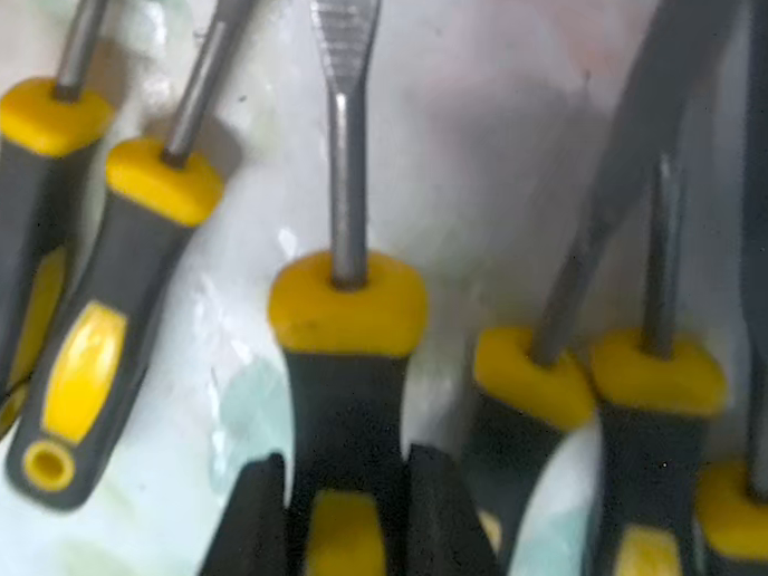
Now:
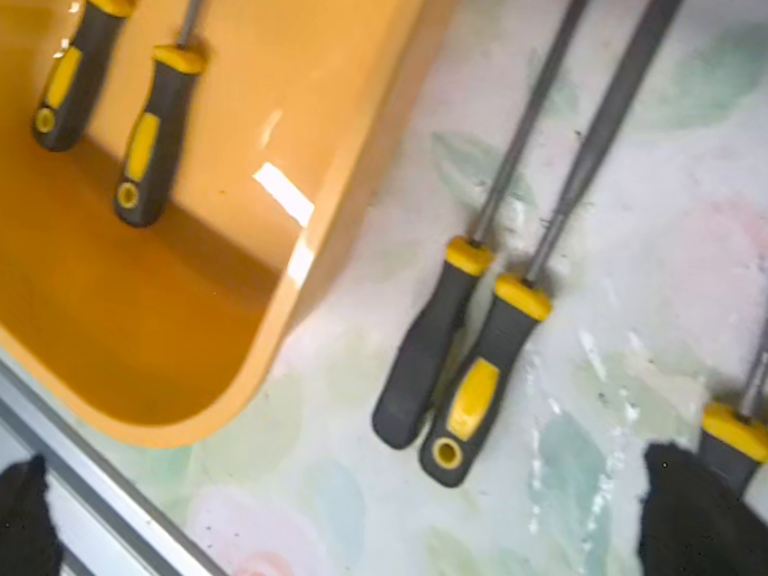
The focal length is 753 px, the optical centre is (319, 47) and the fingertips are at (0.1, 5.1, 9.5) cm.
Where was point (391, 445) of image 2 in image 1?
out of view
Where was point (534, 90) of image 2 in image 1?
out of view
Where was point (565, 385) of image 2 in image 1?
[255, 315]
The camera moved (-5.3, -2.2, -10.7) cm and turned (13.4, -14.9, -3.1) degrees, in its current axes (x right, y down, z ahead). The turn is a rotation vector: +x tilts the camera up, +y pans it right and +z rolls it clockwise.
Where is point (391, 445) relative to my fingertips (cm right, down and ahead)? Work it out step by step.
Match in image 1: out of view, so can't triangulate
Estimated depth ≈ 22.0 cm
Right of the camera ≈ 2.1 cm
Down from the camera ≈ 10.8 cm
From the fingertips = (right, down, depth) − fingertips = (2.1, 10.8, 22.0) − (0.1, 5.1, 9.5) = (2.0, 5.7, 12.5) cm
Between the fingers? no
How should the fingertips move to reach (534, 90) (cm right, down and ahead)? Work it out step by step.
Match in image 1: out of view, so can't triangulate
Estimated depth ≈ 21.6 cm
Right of the camera = (x − centre x) × depth / focal length = (534 − 319) × 21.6 / 753 = 6.2 cm
Down from the camera = (y − centre y) × depth / focal length = (90 − 47) × 21.6 / 753 = 1.2 cm
From the fingertips = (right, down, depth) − fingertips = (6.2, 1.2, 21.6) − (0.1, 5.1, 9.5) = (6.1, -3.9, 12.1) cm
Between the fingers? no
